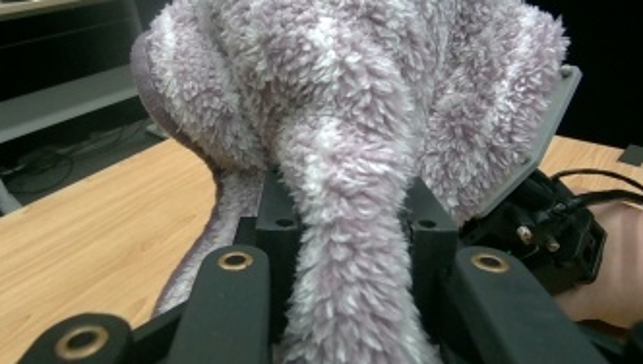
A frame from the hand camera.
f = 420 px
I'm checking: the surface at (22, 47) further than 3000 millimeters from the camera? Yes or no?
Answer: no
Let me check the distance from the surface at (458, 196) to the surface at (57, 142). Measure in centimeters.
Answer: I get 219.2 centimeters.
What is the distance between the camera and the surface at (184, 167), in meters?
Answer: Maybe 0.508 meters.
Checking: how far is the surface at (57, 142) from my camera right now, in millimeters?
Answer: It's about 1883 millimeters away.
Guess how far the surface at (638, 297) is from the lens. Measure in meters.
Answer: I'd say 0.240 meters.
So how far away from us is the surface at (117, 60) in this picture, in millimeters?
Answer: About 1760 millimeters.
